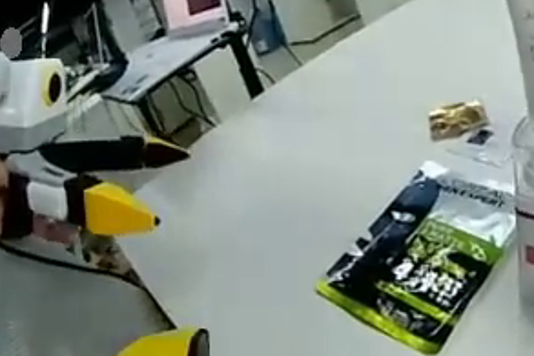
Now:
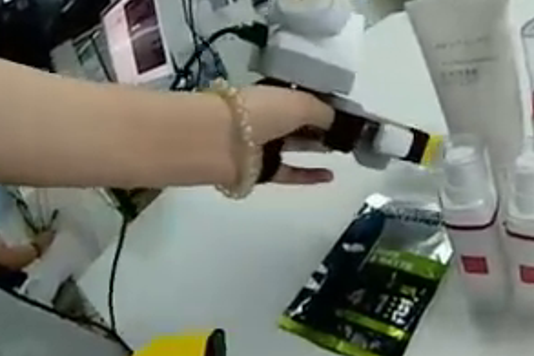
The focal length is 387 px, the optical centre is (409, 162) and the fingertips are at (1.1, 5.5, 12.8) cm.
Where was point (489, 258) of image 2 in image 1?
out of view
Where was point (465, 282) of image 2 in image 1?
[523, 271]
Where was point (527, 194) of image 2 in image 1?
out of view
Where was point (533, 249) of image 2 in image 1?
out of view
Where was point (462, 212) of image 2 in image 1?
out of view
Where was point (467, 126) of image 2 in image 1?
out of view
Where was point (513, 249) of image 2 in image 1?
out of view
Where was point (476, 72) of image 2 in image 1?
out of view
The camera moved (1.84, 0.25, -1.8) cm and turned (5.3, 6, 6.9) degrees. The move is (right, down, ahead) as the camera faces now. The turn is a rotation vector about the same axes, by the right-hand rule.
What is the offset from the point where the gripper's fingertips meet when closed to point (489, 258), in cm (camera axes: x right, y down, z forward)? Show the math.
Same point in image 1: out of view, so can't triangulate
Depth ≈ 20.9 cm
Right of the camera ≈ 4.5 cm
Down from the camera ≈ 5.4 cm
From the fingertips = (right, down, depth) - fingertips = (4.5, 5.4, 20.9) - (1.1, 5.5, 12.8) = (3.4, -0.1, 8.1) cm
Between the fingers? no
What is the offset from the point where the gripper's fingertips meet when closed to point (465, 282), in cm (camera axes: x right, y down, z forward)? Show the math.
Same point in image 1: (523, 271)
Lens distortion: too large to triangulate
Depth ≈ 23.1 cm
Right of the camera ≈ 3.5 cm
Down from the camera ≈ 7.5 cm
From the fingertips = (right, down, depth) - fingertips = (3.5, 7.5, 23.1) - (1.1, 5.5, 12.8) = (2.4, 2.0, 10.3) cm
Between the fingers? no
